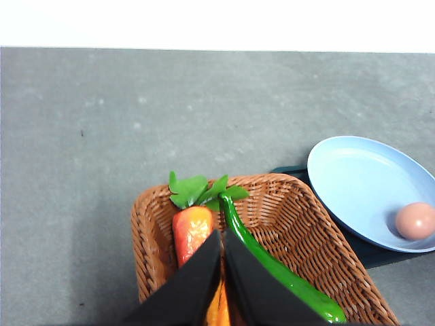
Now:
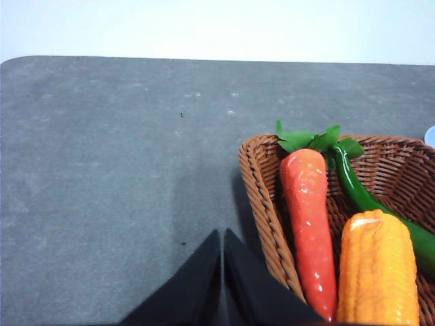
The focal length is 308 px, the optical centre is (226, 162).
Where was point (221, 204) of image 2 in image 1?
[122, 250]
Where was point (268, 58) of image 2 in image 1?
[179, 47]
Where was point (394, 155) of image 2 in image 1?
[276, 192]
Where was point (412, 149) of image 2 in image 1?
[290, 186]
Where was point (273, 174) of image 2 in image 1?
[169, 221]
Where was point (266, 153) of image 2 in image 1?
[161, 204]
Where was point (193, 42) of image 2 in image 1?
[94, 30]
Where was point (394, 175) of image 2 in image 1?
[276, 207]
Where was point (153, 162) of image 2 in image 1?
[50, 204]
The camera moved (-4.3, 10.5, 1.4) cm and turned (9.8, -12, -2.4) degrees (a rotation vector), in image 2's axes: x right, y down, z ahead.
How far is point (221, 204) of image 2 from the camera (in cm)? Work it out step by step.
Match in image 1: (122, 250)
Lens distortion: small
Corrected for the turn = (122, 250) rotated by (-9.8, 12, 2.4) degrees = (181, 301)
Disparity in y = 301 - 204 = 97 px
Pixels from centre = 301 - 162 = 139 px
Depth = (focal length * move down - pixels from centre * move ahead) / disparity = (308 * 10.5 - 139 * 1.4) / 97 = (3234 - 194.6) / 97 = 3039.4 / 97 = 31.3 cm
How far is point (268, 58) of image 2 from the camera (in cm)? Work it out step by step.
Match in image 1: (179, 47)
Lens distortion: small
Corrected for the turn = (179, 47) rotated by (-9.8, 12, 2.4) degrees = (248, 104)
Disparity in y = 104 - 58 = 46 px
Pixels from centre = 104 - 162 = -58 px
Depth = (focal length * move down - pixels from centre * move ahead) / disparity = (308 * 10.5 - (-58) * 1.4) / 46 = (3234 - (-81.2)) / 46 = 3315.2 / 46 = 72.1 cm
